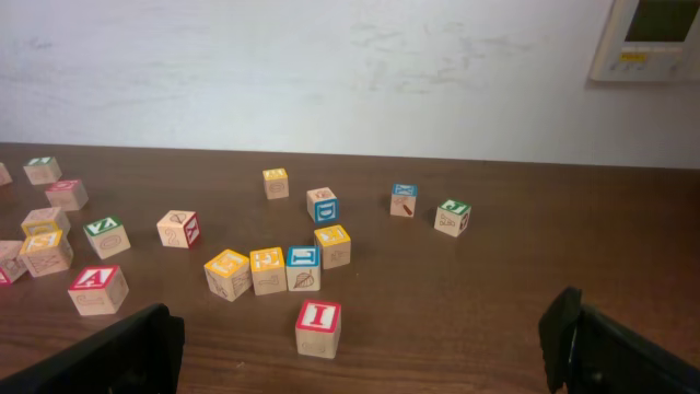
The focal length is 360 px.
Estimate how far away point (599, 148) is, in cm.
59.5
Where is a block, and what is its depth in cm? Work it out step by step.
Pixel: (317, 329)
Edge pixels: (314, 356), (322, 301)
Apparent size = √((322 - 314)² + (356 - 301)²) = 56 px
Actual size ≈ 4.2 cm
Distance = focal length · actual size / apparent size = 360 · 4.2 / 56 = 27.0 cm
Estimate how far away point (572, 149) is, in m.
0.599
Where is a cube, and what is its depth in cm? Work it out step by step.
Pixel: (331, 240)
Edge pixels: (329, 226), (338, 265)
Apparent size = √((338 - 329)² + (265 - 226)²) = 40 px
Actual size ≈ 4.1 cm
Distance = focal length · actual size / apparent size = 360 · 4.1 / 40 = 36.9 cm
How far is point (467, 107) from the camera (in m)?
0.576
